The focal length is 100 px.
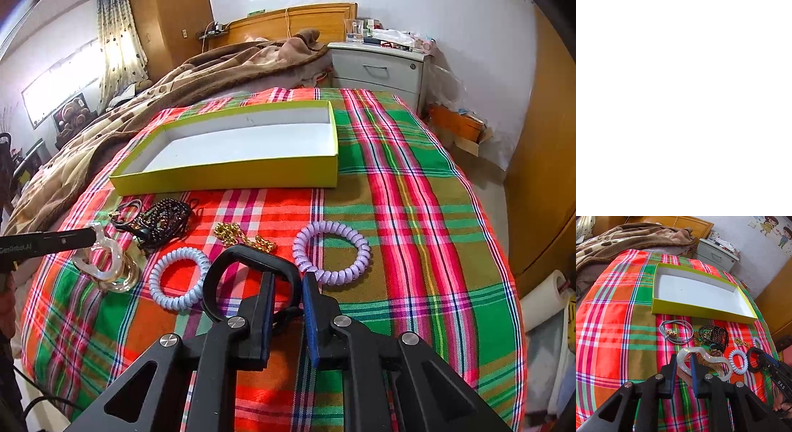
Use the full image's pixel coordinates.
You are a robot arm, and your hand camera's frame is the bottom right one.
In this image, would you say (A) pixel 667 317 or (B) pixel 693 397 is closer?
(B) pixel 693 397

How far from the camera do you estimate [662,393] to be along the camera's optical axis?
61mm

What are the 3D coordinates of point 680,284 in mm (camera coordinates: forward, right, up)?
(244, -8, 101)

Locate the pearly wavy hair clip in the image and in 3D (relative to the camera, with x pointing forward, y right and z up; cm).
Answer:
(711, 362), at (12.7, 3.8, -5.2)

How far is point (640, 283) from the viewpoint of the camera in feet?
0.674

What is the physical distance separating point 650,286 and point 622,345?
14.3 centimetres

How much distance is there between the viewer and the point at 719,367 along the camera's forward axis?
0.146 meters

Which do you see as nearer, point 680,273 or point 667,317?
point 667,317

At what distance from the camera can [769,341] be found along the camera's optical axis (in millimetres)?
273

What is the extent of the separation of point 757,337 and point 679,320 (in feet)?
0.754

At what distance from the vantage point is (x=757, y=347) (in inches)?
8.96

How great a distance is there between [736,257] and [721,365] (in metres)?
0.972

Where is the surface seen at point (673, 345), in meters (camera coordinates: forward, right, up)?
(0.155, -0.016, -0.034)

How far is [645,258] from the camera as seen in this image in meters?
0.276

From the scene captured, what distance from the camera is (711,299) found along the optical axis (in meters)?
0.253

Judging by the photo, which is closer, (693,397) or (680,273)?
(693,397)

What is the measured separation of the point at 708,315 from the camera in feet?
0.644

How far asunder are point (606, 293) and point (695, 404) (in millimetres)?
256
